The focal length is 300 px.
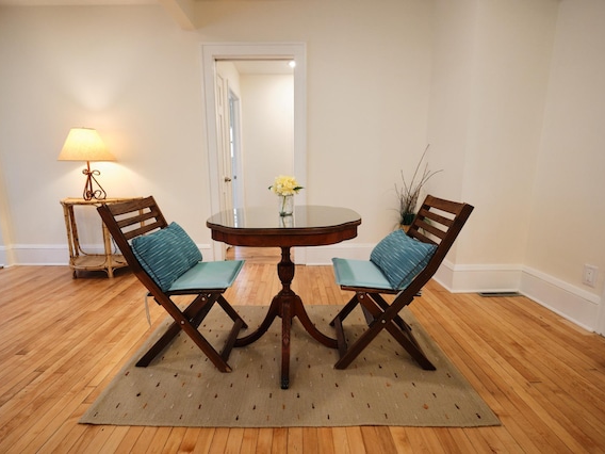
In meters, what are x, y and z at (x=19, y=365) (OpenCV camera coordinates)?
(-1.57, 0.76, 1.63)

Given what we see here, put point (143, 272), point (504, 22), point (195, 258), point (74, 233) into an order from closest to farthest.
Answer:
point (143, 272)
point (195, 258)
point (504, 22)
point (74, 233)

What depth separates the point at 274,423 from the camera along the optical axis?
127 cm

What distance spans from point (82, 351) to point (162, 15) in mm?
2935

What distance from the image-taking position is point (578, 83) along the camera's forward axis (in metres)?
2.14

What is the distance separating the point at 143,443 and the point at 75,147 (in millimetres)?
2582

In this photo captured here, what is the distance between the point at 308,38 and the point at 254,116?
2.10 metres

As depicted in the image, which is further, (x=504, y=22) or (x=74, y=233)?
(x=74, y=233)

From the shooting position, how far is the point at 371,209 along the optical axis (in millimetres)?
3291

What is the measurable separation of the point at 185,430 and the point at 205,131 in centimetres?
260

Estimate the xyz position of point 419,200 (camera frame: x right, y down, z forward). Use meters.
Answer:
(1.22, -0.27, 3.26)

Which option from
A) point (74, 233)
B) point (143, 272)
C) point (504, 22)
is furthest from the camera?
point (74, 233)

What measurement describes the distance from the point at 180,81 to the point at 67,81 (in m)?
1.11

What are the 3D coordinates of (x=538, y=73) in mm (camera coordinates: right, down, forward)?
(1769, -1158, 2360)

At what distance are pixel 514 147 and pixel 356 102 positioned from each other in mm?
1429

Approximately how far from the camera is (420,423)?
50.7 inches

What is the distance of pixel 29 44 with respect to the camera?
284cm

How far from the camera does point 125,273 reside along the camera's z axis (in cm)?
304

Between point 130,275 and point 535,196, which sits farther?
point 130,275

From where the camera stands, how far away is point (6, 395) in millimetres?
1405

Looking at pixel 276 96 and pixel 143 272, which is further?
pixel 276 96

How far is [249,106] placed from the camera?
190 inches

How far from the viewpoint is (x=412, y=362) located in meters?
1.68
